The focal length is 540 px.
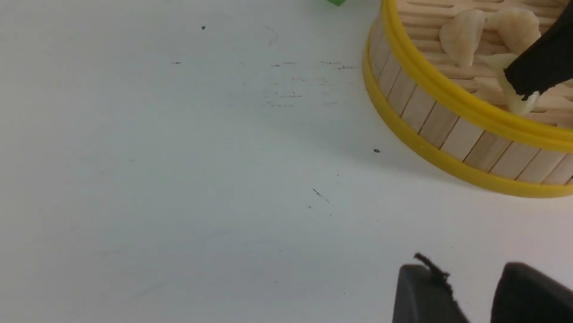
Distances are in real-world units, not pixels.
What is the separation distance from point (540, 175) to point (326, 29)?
0.206 m

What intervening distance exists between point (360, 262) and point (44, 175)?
0.208m

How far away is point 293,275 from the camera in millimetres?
327

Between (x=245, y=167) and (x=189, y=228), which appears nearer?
(x=189, y=228)

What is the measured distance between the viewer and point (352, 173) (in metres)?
0.381

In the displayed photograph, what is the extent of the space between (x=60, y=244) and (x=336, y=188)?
0.180 metres

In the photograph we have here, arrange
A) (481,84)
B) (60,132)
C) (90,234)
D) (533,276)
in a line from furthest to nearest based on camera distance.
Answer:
(481,84) > (60,132) > (90,234) > (533,276)

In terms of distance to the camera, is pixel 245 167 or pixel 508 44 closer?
pixel 245 167

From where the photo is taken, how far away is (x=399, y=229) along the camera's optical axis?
35.8cm

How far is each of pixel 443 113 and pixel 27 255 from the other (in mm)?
274

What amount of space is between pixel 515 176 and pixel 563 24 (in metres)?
0.101

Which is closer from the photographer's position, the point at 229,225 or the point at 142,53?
the point at 229,225

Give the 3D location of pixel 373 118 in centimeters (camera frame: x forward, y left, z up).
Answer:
(41.5, -6.6, 3.2)

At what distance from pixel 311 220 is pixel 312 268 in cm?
3.4

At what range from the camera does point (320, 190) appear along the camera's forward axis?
0.368 meters

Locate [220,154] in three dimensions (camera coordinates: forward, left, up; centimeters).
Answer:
(37.2, 4.6, 0.5)

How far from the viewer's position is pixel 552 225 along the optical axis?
0.380 metres

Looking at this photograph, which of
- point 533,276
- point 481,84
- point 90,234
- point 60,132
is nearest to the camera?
point 533,276

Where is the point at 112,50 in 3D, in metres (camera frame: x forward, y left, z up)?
(0.417, 0.136, 0.087)

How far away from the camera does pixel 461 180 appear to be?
392mm

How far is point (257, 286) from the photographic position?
0.318 metres

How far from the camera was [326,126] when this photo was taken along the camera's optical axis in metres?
0.403

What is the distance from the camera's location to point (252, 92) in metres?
0.413
